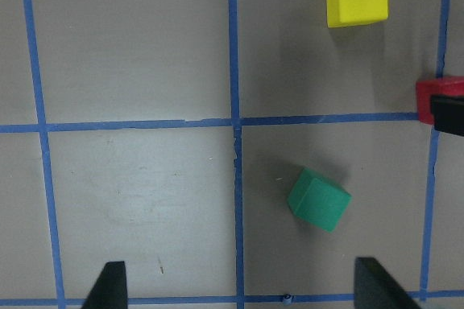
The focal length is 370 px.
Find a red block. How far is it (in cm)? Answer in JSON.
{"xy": [449, 85], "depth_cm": 39.5}
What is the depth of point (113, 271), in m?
0.135
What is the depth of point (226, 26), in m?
0.437
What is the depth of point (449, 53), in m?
0.438
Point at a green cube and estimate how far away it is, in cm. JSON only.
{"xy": [317, 200], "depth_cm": 42.0}
